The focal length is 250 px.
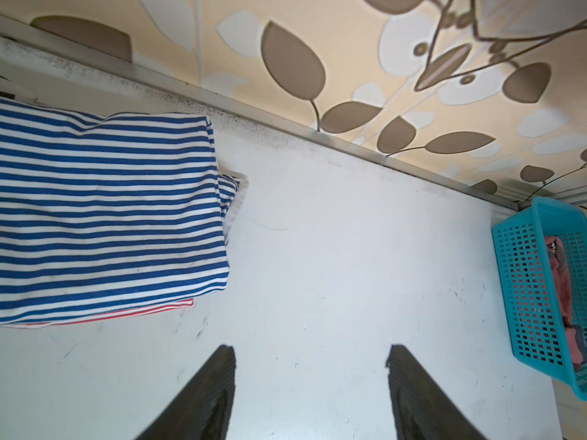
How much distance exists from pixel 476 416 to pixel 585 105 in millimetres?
510

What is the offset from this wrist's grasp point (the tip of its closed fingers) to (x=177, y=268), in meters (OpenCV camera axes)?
(-0.108, -0.011, 0.132)

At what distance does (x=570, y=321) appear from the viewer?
49.8 cm

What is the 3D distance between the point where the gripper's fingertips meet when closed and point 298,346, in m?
0.260

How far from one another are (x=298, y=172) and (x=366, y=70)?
16.1cm

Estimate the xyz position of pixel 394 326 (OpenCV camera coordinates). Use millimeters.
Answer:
(168, 165, 394)

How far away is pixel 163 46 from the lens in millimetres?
317

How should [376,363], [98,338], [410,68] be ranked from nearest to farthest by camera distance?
[98,338] → [410,68] → [376,363]

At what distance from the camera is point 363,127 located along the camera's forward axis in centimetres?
42.1

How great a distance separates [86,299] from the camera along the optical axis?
20.3 centimetres

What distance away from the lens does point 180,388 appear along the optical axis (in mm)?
275

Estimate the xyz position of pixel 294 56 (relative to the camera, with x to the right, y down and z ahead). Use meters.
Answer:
(0.003, -0.194, 0.311)

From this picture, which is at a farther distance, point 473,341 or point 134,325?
point 473,341

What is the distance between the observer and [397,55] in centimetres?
29.4

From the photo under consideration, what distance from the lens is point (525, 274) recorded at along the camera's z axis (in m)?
0.474

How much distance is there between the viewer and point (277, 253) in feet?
1.142

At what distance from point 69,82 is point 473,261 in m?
0.718

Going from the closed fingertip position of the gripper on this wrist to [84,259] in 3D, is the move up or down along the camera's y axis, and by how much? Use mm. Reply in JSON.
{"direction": "up", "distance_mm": 22}

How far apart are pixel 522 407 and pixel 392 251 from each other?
432 mm

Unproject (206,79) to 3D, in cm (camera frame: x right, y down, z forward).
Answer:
(-12.2, -18.6, 35.9)

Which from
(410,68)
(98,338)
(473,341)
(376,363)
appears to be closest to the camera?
(98,338)

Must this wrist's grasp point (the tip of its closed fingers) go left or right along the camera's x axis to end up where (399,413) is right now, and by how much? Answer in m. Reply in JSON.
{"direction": "right", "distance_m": 0.030}

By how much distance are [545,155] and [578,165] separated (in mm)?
101

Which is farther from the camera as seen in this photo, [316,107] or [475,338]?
[475,338]

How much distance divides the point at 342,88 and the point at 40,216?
1.148 ft

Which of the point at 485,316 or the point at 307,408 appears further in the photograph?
the point at 485,316

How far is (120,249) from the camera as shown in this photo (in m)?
0.218
